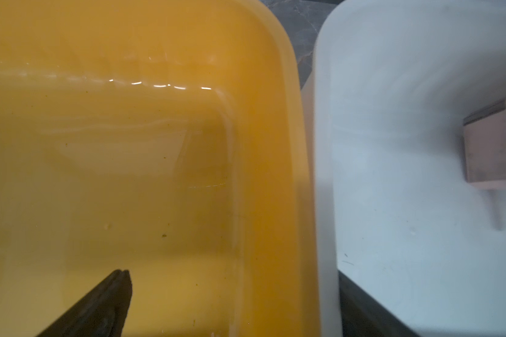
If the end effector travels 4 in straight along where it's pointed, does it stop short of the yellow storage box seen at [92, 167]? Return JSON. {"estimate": false}
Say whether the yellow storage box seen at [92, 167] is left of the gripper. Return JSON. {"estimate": true}
